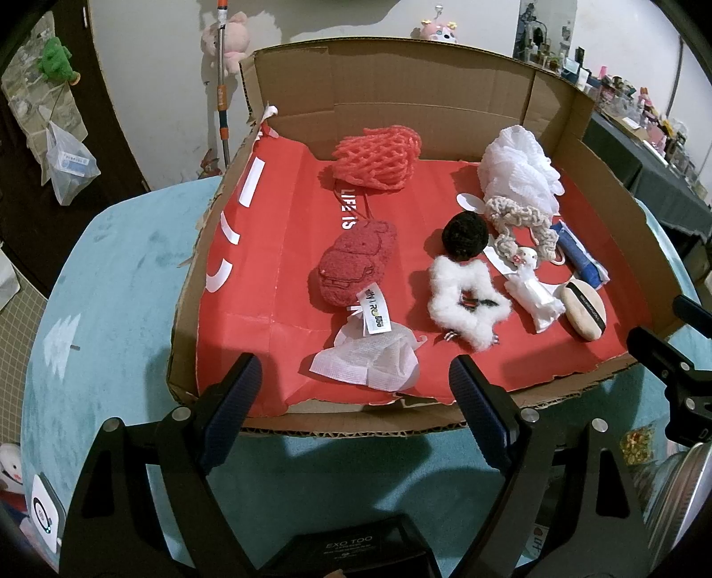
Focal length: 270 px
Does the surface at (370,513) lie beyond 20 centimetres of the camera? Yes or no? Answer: no
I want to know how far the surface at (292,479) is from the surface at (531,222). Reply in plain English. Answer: The segment joining the surface at (292,479) and the surface at (531,222) has a length of 23.6 centimetres.
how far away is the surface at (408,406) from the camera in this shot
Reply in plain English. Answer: The estimated depth of the surface at (408,406) from the camera is 12.9 centimetres.
